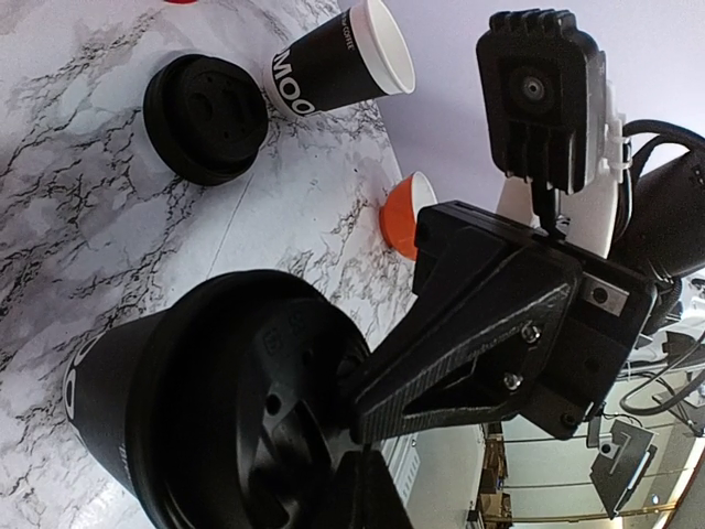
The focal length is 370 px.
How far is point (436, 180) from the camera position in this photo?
610 mm

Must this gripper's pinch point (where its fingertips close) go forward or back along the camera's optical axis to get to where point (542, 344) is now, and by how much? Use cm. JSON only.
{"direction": "forward", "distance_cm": 2.1}

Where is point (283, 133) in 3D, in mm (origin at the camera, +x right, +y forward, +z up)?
(-65, 302, 119)

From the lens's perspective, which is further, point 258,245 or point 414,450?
point 414,450

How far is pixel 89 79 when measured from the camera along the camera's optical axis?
0.474 feet

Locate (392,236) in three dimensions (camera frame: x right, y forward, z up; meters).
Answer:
(0.040, 0.440, 0.042)

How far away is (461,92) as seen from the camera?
0.528 metres

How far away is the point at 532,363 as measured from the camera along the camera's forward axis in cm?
11.7

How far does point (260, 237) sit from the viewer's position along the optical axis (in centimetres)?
25.9

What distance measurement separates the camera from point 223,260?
22.4 cm

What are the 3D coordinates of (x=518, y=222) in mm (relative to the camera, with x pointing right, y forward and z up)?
(66, 143, 20)

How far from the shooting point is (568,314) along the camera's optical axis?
0.397 ft

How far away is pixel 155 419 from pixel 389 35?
0.293m

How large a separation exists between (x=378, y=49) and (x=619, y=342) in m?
0.233

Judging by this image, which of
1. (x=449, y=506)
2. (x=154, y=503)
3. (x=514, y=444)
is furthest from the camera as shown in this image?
(x=514, y=444)

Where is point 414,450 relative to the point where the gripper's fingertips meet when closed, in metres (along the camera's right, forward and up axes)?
(0.073, 0.364, -0.186)

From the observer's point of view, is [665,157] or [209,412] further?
[665,157]

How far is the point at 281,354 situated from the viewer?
85 millimetres

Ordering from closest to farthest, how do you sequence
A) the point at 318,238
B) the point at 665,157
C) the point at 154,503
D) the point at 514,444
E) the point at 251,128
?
1. the point at 154,503
2. the point at 251,128
3. the point at 318,238
4. the point at 665,157
5. the point at 514,444

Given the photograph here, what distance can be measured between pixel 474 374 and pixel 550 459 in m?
3.973

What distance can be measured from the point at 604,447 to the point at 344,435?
926mm

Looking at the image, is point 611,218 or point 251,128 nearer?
point 611,218

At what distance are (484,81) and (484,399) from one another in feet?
0.349

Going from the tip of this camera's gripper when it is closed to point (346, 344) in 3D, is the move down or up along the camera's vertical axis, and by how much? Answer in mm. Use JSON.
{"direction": "up", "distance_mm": 31}

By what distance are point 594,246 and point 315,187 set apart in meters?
0.260

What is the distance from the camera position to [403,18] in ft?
1.634

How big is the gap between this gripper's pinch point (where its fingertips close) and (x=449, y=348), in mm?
40
